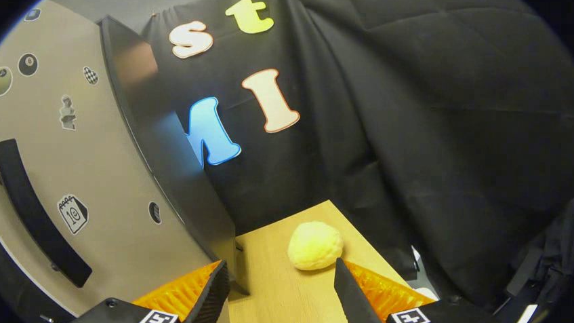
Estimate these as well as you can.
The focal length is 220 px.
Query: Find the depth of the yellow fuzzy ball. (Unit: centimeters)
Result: Looks like 54.5 centimetres.
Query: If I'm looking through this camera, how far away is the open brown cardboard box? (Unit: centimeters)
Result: The camera can't see the open brown cardboard box from here.
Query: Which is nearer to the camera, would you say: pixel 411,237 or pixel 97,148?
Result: It's pixel 97,148.
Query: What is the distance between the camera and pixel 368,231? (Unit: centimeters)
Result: Somewhere near 92.9 centimetres.
